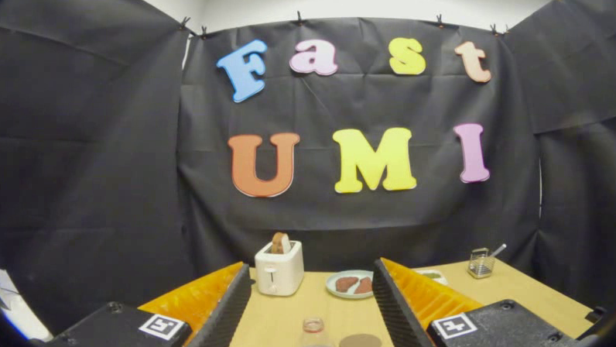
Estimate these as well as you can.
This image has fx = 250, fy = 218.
Measured in 3D, the distance from the plate at (331,286) to the point at (448,17) is 184 centimeters.
Measured in 3D, the distance from the round brown coaster at (360,344) to the white toaster at (278,267) is 37 centimeters.
Measured in 3D, the distance from the point at (388,1) to the wooden table at (273,345) is 201 centimeters.
Measured in 3D, the distance from the point at (176,226) to the point at (371,121) is 103 centimeters.
Measured in 3D, the distance from the point at (419,58) to the point at (178,204) is 141 centimeters.
